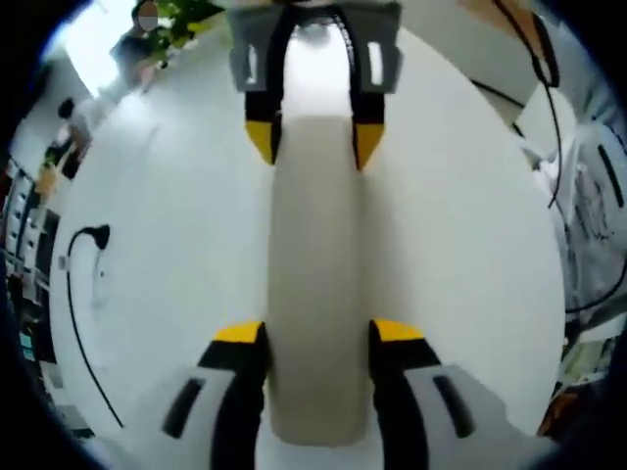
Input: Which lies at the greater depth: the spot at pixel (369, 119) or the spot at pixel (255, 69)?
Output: The spot at pixel (369, 119).
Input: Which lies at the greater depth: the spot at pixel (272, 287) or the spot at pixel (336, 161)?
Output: The spot at pixel (336, 161).
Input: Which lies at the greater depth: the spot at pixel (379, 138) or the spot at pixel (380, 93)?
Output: The spot at pixel (379, 138).
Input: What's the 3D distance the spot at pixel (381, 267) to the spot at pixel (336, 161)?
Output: Approximately 0.078 metres.
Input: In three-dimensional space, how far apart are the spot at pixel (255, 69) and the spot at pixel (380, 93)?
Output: Approximately 0.079 metres.
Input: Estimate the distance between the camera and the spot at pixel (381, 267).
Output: Approximately 0.134 metres.
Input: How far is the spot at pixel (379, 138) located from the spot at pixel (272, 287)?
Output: Approximately 0.118 metres.
